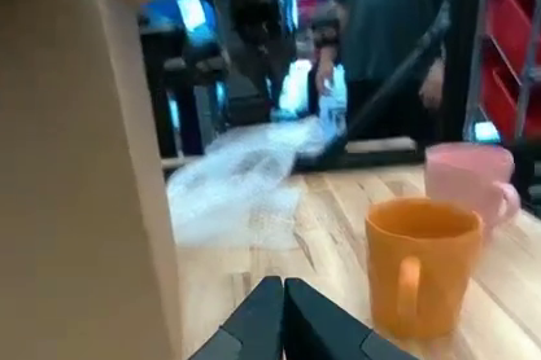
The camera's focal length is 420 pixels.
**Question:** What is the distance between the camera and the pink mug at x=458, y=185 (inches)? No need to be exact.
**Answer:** 18 in

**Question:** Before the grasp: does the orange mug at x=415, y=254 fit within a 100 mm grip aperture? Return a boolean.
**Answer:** true

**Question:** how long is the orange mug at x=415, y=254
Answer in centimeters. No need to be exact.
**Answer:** 12 cm

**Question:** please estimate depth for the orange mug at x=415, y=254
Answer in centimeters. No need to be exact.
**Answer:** 30 cm

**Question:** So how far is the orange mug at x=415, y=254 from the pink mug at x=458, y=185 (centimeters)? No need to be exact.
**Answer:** 19 cm

